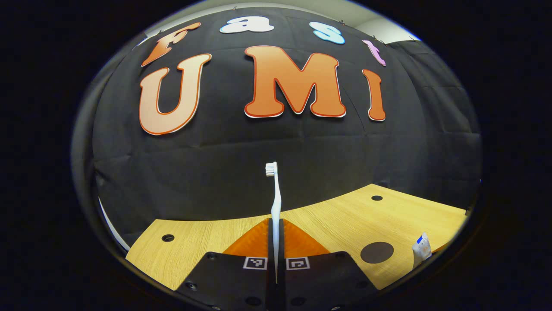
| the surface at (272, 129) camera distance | 42 cm. |
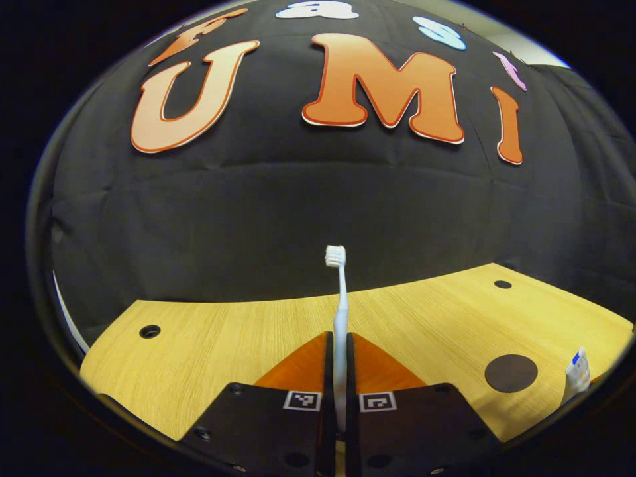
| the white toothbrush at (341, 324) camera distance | 14 cm. |
